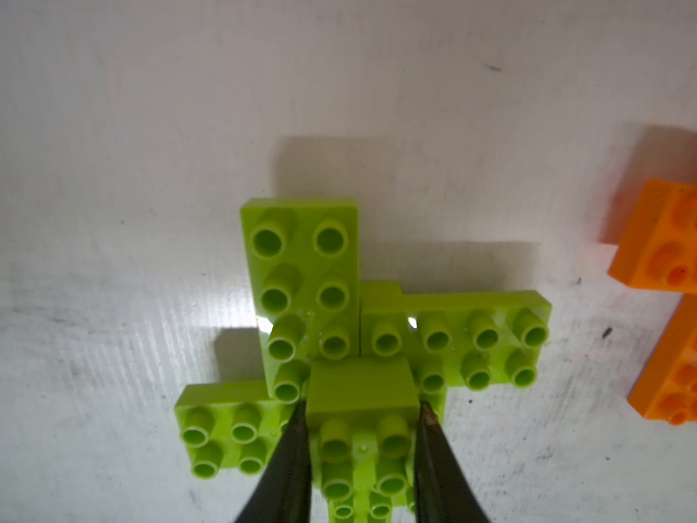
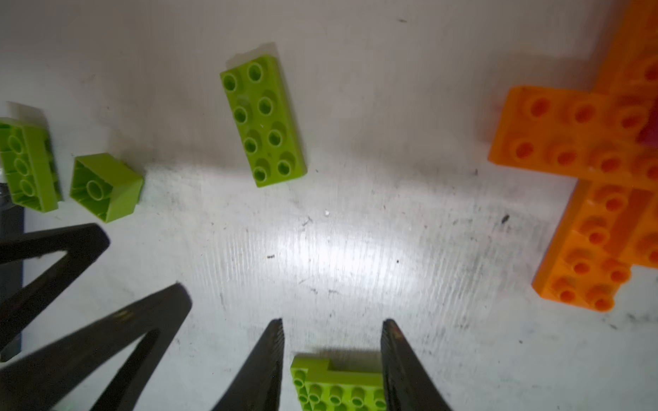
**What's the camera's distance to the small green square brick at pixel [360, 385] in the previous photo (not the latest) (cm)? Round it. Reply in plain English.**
That's 9 cm.

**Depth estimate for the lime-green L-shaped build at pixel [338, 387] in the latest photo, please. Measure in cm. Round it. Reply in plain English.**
It's roughly 18 cm from the lens.

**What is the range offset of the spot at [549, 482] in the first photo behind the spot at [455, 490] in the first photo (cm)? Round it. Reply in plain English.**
10 cm more distance.

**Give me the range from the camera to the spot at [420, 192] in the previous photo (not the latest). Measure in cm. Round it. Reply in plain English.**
The depth is 10 cm.

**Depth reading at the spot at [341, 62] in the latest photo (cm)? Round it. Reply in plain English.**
The camera is 13 cm from the spot at [341, 62] in the latest photo.

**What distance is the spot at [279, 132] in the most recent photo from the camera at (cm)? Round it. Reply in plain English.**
Close to 14 cm.

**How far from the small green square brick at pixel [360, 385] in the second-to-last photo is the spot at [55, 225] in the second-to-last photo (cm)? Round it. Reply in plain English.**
I get 11 cm.

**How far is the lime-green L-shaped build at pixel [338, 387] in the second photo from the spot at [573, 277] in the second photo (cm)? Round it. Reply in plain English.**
About 16 cm, straight-line.

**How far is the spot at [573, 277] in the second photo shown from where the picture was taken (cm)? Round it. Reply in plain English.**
The depth is 13 cm.

